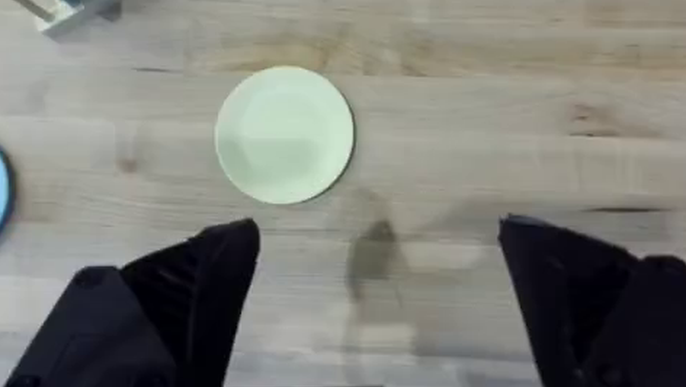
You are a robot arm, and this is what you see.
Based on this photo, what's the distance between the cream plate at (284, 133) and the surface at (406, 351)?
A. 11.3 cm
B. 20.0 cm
B
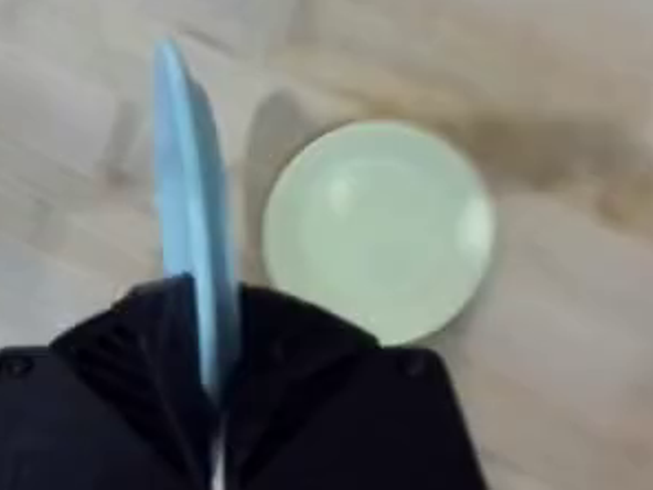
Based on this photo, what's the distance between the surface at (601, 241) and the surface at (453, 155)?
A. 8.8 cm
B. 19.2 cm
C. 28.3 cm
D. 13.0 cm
A
